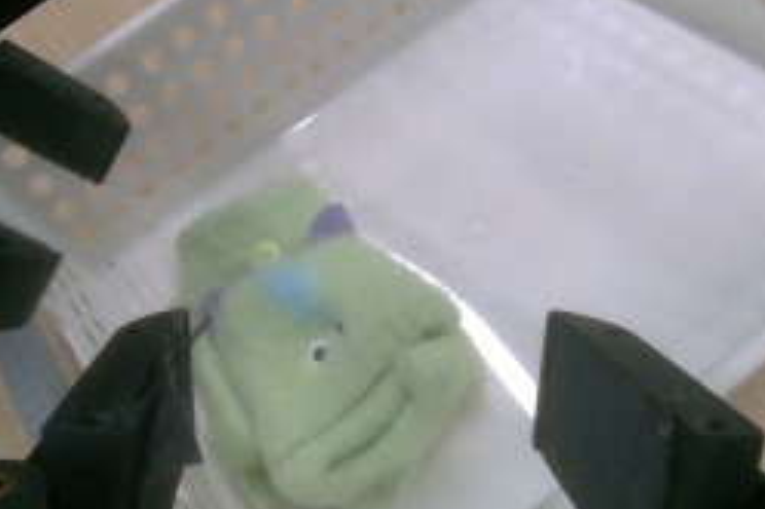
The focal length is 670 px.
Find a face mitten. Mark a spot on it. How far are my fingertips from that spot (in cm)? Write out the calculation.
Where the fingertips would meet: pixel (356, 350), depth ≈ 11.2 cm
Face mitten: pixel (334, 356), depth ≈ 19.4 cm
Ahead = object depth - fingertip depth = 19.4 - 11.2 = 8.2 cm
Right of the fingertips ≈ 0.0 cm
Down from the fingertips ≈ 0.6 cm
Straight-line distance = √(ahead² + right² + down²) = √(8.2² + 0.0² + 0.6²) = 8.2 cm
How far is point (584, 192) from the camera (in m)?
0.25
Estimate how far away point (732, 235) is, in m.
0.23
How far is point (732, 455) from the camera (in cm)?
6.8
